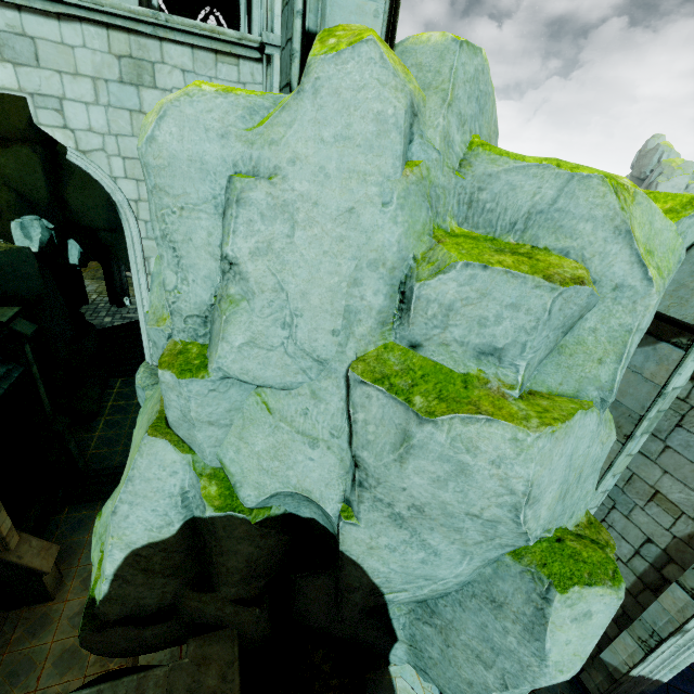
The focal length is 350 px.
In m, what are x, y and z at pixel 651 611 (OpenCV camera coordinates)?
(4.30, 3.73, 4.91)

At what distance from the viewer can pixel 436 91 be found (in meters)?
3.59

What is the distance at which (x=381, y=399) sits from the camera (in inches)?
133

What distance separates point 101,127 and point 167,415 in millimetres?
6173

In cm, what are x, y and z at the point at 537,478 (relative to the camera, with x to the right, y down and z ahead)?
(167, 116, 304)

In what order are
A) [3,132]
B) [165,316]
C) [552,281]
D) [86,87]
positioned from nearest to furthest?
[552,281]
[165,316]
[86,87]
[3,132]

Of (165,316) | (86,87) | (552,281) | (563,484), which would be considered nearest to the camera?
(552,281)

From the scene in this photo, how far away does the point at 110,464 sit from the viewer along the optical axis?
1684 cm

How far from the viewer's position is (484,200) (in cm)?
377

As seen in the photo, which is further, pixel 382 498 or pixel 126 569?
pixel 126 569

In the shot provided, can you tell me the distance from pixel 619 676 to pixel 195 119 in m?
9.41

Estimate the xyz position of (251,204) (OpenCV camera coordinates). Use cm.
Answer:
(-93, -139, 338)

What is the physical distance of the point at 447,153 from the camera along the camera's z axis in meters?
3.73

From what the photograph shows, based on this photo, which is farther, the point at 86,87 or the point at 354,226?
the point at 86,87

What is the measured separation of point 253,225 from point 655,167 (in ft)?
261

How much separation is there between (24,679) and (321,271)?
16.1 metres

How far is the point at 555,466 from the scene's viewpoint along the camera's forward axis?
10.7ft

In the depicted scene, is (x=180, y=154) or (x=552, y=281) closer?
(x=552, y=281)

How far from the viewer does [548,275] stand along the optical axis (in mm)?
3023

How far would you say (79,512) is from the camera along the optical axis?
1534 centimetres

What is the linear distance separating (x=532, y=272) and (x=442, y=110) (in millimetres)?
1968

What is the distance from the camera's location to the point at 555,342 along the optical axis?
11.6ft

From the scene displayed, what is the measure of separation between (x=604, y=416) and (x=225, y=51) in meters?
8.89
